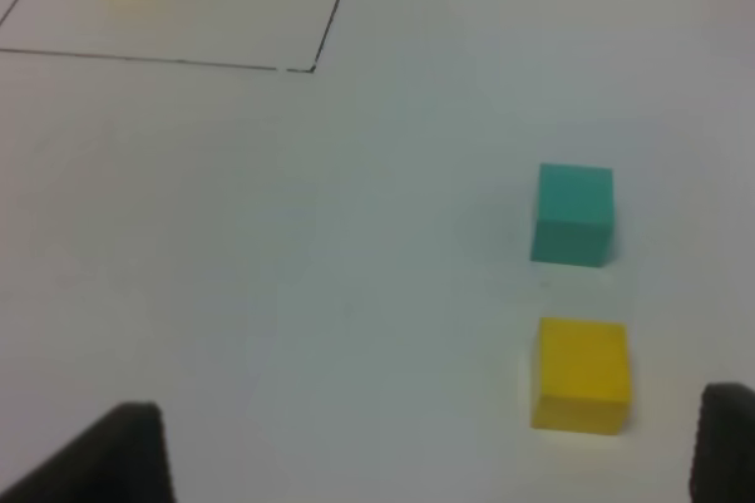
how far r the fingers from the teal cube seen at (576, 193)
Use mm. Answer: 311 millimeters.
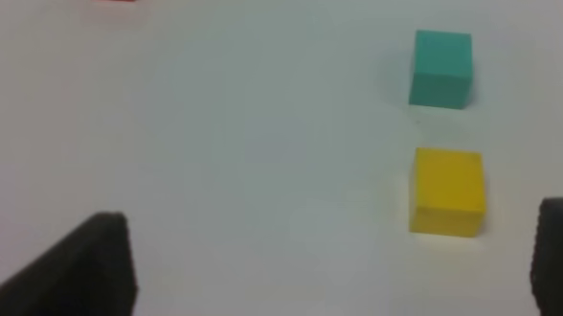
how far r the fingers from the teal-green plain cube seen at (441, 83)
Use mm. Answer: 303 millimeters.
